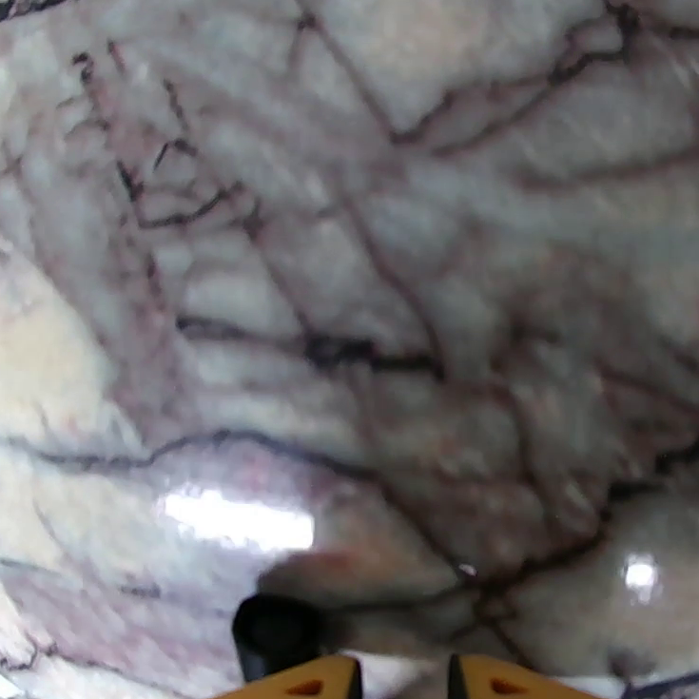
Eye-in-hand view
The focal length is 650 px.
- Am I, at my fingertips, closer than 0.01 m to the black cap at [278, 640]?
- No
